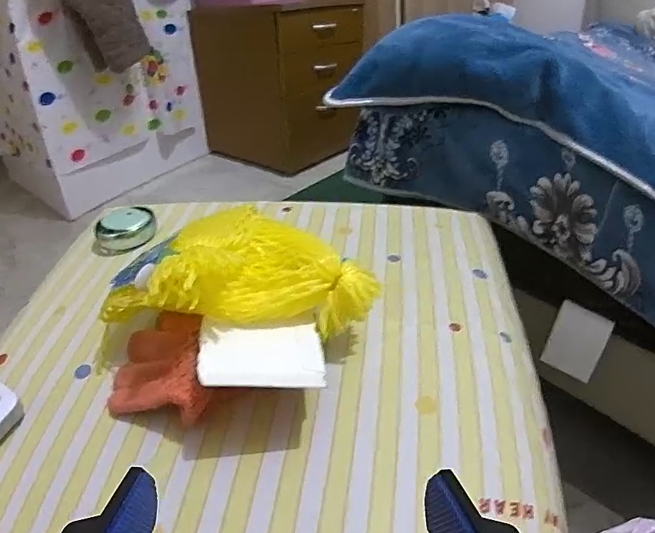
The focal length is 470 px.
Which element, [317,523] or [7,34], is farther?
[7,34]

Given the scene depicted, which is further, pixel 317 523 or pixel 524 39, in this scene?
pixel 524 39

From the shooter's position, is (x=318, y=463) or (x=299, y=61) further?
(x=299, y=61)

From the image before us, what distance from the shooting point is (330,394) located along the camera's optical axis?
11.94 inches

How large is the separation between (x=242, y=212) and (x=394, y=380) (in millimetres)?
172

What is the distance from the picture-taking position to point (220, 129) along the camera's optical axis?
1.686 metres

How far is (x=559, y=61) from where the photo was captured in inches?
18.23

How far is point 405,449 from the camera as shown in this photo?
0.267m

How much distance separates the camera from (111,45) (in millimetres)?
1149

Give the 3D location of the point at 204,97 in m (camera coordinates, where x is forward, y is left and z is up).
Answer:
(1.656, 0.445, 0.655)

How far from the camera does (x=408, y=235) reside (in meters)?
0.469

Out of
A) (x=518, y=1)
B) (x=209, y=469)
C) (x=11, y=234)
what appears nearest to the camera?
(x=209, y=469)

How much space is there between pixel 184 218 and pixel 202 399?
0.290 m

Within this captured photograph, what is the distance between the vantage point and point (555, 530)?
0.231 m

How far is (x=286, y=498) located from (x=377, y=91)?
484 mm

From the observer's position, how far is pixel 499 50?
19.33 inches

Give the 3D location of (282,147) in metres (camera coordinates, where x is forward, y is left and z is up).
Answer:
(1.534, 0.144, 0.401)

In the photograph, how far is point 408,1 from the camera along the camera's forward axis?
1.445 meters

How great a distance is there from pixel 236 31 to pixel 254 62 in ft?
0.414

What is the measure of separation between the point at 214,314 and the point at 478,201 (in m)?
0.434

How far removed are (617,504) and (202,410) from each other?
731mm

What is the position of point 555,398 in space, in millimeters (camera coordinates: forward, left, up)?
(796, -442, -231)

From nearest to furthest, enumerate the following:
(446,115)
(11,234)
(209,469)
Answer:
(209,469) < (446,115) < (11,234)
